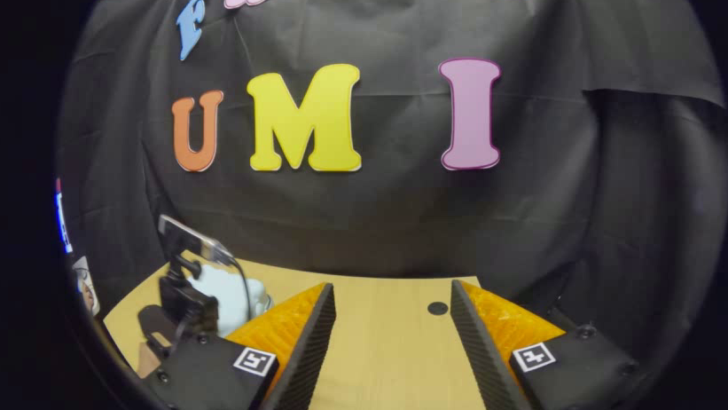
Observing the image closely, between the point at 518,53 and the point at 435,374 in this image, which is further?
the point at 518,53

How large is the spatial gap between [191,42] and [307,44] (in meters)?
0.593

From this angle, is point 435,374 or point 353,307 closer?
point 435,374

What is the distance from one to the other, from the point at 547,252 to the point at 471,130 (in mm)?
507

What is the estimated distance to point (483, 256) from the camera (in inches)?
30.42

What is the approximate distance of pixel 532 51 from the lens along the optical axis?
21.35 inches

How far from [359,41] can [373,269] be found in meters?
0.760

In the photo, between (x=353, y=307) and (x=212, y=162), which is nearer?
(x=353, y=307)

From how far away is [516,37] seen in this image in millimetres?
532

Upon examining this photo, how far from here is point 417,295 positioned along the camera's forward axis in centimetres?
75.0

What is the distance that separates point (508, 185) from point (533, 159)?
11.3 cm

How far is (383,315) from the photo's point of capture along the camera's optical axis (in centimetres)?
68.7

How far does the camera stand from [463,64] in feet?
1.919

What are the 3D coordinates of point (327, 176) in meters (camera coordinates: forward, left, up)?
(0.770, 0.102, 0.089)

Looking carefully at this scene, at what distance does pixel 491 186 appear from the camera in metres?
0.697

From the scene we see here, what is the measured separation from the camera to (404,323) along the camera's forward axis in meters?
0.649

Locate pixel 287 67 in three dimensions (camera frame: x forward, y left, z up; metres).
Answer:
(0.688, 0.232, 0.436)
